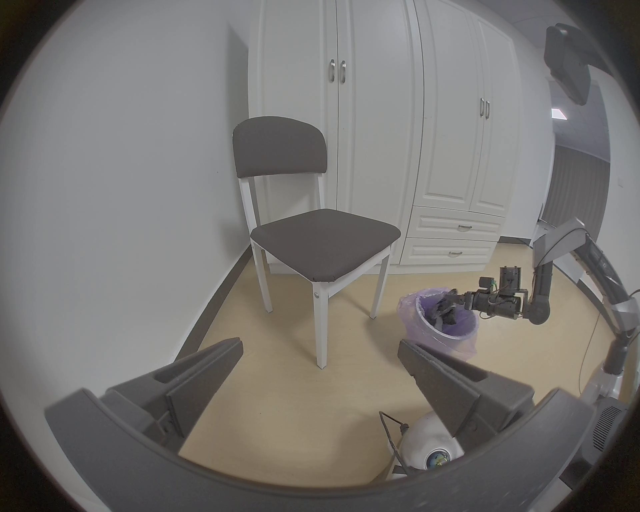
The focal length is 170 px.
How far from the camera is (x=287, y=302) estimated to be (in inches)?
33.63

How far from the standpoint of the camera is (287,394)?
1.551 ft

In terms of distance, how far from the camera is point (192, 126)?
520 millimetres

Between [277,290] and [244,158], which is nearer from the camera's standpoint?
[244,158]

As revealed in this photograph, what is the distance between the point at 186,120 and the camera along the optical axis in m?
0.475

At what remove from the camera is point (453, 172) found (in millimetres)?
704

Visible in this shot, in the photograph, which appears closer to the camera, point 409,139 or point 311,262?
point 311,262

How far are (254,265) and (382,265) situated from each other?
0.864 metres

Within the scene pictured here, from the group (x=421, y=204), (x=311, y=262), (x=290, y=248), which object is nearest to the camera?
(x=311, y=262)

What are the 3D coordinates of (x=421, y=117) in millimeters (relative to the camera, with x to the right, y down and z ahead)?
(474, -643, 586)

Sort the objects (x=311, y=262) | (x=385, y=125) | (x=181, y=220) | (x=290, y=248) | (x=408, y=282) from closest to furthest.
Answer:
(x=311, y=262) < (x=290, y=248) < (x=181, y=220) < (x=385, y=125) < (x=408, y=282)

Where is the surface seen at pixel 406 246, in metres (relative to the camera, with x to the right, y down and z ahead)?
(0.505, -0.056, 0.938)

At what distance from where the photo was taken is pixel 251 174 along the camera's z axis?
1.629 ft

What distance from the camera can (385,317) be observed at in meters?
0.759

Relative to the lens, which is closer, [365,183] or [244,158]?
[244,158]

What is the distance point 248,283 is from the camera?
0.981m

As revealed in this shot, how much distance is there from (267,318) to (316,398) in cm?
42.1

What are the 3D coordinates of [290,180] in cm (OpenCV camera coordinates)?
(-13.9, -35.9, 76.7)

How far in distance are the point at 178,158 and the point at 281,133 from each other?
0.412 meters

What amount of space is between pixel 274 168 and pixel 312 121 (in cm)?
32.6

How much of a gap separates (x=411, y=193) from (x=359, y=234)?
52.2 cm

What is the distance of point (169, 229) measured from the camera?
0.490 meters

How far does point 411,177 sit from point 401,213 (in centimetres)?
19.1
